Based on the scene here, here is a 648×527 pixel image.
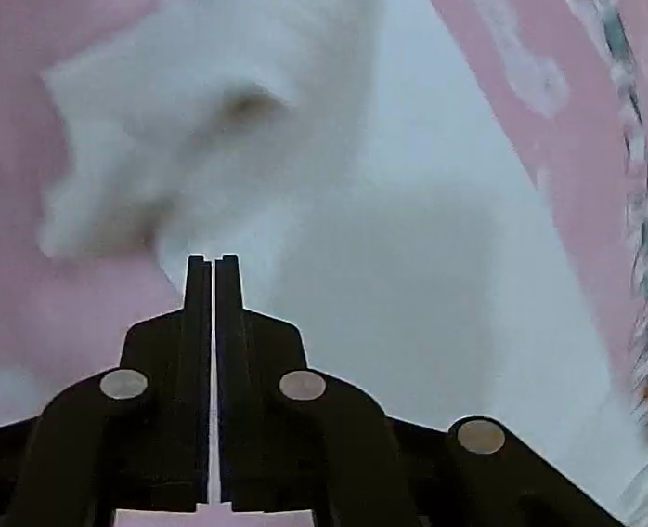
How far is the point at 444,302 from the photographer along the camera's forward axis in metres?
0.278

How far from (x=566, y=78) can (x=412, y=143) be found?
0.551ft

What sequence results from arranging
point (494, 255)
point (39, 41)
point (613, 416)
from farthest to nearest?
1. point (613, 416)
2. point (494, 255)
3. point (39, 41)

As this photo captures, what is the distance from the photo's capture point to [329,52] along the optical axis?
0.682 ft

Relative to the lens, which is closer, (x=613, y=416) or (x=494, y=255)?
(x=494, y=255)

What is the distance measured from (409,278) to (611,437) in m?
0.355

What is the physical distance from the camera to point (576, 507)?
6.1 cm

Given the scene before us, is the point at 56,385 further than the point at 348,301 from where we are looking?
No

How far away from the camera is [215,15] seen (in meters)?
0.176

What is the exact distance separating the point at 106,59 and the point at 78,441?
131mm

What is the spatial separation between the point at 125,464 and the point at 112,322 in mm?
113

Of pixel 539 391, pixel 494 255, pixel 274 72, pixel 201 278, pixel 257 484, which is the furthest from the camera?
pixel 539 391

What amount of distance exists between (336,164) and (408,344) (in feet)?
0.315

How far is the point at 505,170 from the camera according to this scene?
0.300 m

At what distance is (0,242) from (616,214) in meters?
0.418

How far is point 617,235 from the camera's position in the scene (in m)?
0.416

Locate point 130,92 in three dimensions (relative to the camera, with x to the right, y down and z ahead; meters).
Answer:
(-0.059, -0.052, 0.163)

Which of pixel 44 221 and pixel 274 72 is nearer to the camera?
pixel 44 221

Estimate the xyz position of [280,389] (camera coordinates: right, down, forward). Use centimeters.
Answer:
(-0.5, 1.8, 7.9)

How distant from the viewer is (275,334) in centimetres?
9.7

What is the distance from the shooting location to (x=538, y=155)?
32.3cm

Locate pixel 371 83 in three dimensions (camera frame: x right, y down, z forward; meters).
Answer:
(0.021, -0.072, 0.224)

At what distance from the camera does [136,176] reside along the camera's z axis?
0.170 metres
